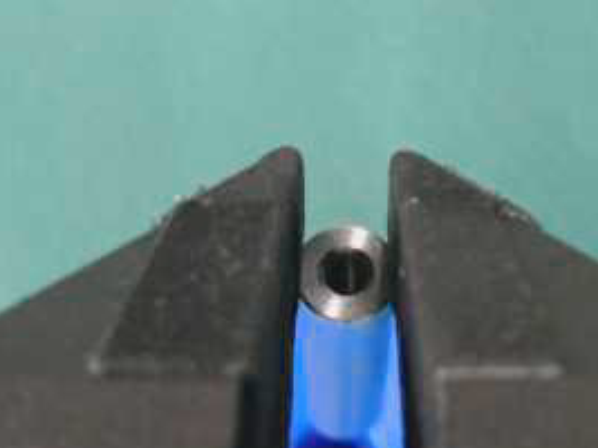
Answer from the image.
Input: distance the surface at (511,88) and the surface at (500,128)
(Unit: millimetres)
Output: 10 millimetres
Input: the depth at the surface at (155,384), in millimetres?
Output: 96 millimetres
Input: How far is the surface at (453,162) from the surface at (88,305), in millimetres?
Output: 201 millimetres
